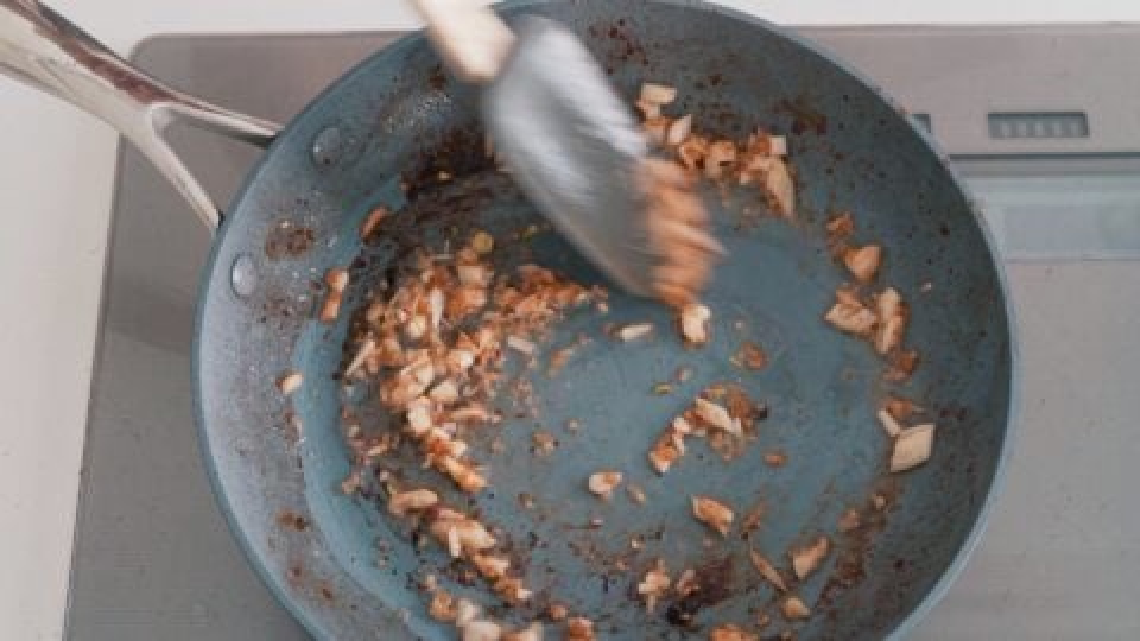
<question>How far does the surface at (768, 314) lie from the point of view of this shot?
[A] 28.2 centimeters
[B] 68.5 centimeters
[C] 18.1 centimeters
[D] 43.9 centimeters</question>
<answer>B</answer>
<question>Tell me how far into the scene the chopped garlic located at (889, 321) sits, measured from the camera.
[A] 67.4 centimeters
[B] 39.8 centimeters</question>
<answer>A</answer>
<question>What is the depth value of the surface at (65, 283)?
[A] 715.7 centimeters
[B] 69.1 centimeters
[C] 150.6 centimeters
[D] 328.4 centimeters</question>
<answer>B</answer>
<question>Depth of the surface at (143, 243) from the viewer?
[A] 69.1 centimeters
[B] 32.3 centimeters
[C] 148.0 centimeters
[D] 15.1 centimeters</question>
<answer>A</answer>
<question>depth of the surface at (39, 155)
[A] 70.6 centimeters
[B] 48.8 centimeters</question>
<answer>A</answer>
